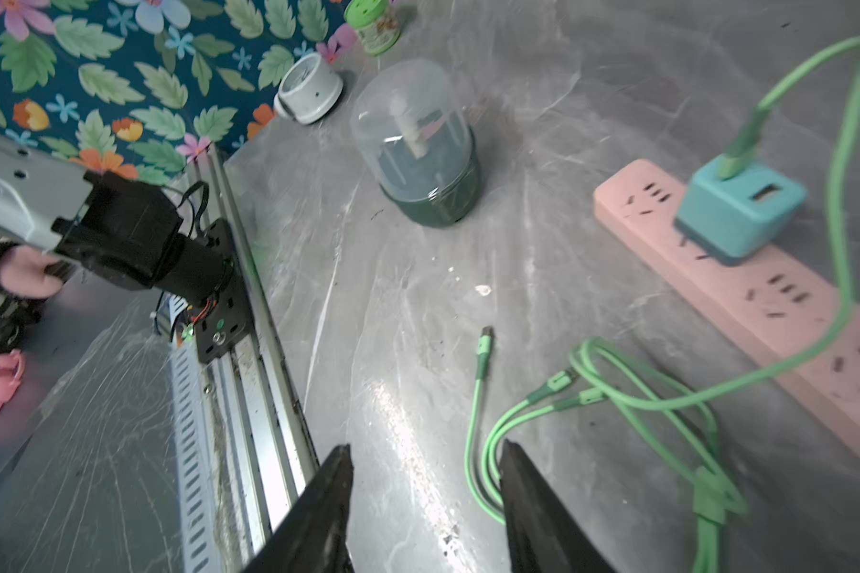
<question>If one sentence says the pink power strip is not left of centre and another says the pink power strip is not right of centre, which sentence is wrong, the second or the first?</question>
<answer>the second</answer>
<question>To come at the pink power strip from its side facing the gripper, should you approach it from its right or left, in the camera's view?</question>
<answer>left</answer>
<question>Hit the teal adapter from its right side, as seen in the image: would it move toward the picture's middle?</question>
<answer>yes</answer>
<question>Suppose the teal adapter gets flicked horizontally so it crosses the whole picture before leaving. Does it go left or right?</question>
<answer>left</answer>
